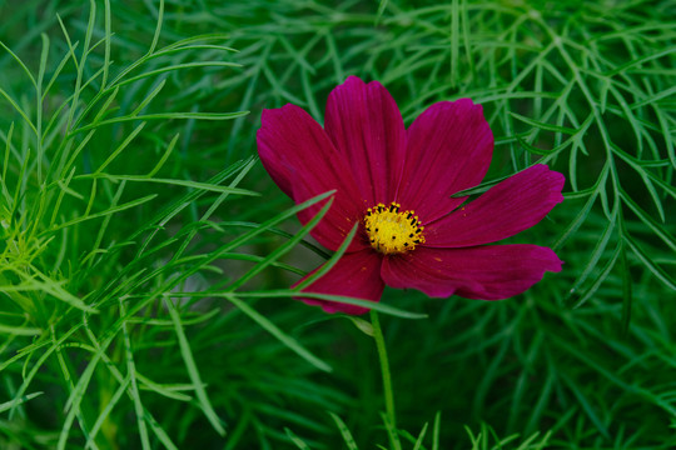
Input: Let me know the depth of the flower disc florets. Use inches. Reply in plain English.
Output: The camera sees the flower disc florets at a depth of 9.4 inches.
Input: Find the depth of the magenta flower near <408, 196>. Use inches. Reply in plain English.
Output: Looking through the camera, the magenta flower near <408, 196> is about 10.0 inches away.
Input: Please report the distance between the lens and the green stem near <384, 373>. Use inches. Reply in plain English.
Output: The distance from the camera to the green stem near <384, 373> is 9.0 inches.
Input: what is distance of the surface at <359, 231> to the camera
Use inches. Reply in plain English.
Output: The distance from the camera to the surface at <359, 231> is 9.6 inches.
Input: From this vantage point, how far off is the pink petal near <471, 270>, in inches? Reply in plain English.
Output: In camera coordinates, the pink petal near <471, 270> has a depth of 9.0 inches.
Input: Looking at this photo, what's the depth of the surface at <426, 149>, in inches? Reply in plain English.
Output: The surface at <426, 149> appears at a camera distance of 9.9 inches.
Input: I need the actual distance from the flower disc florets near <392, 229> to the pink petal near <471, 270>, not the on-screen one. Use inches. Reply in plain English.
Output: The segment joining the flower disc florets near <392, 229> and the pink petal near <471, 270> has a length of 0.8 inches.
Input: I'd like the distance from the camera to the surface at <472, 164>. Use inches. Reply in plain English.
Output: The distance between the camera and the surface at <472, 164> comes out to 9.7 inches.
